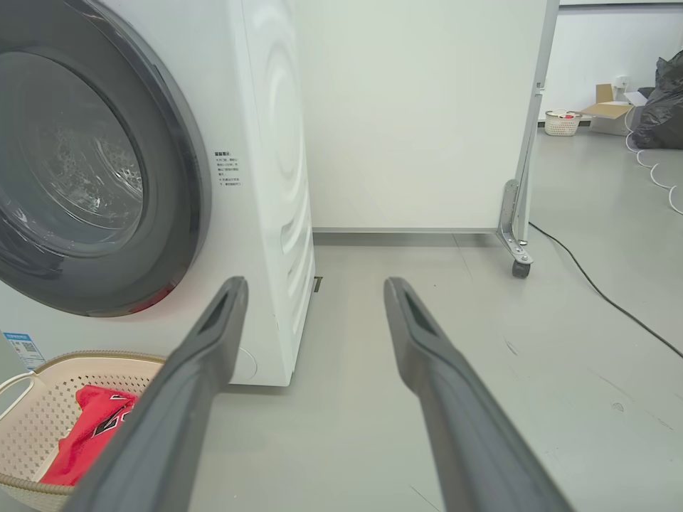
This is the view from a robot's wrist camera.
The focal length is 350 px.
shallower of the surface at 393,471 and the surface at 529,121 ... The surface at 393,471
shallower of the surface at 70,229 and the surface at 595,230 ... The surface at 70,229
shallower of the surface at 75,145 and the surface at 517,398 ... The surface at 75,145
the surface at 670,477 depth value ... 0.526 metres
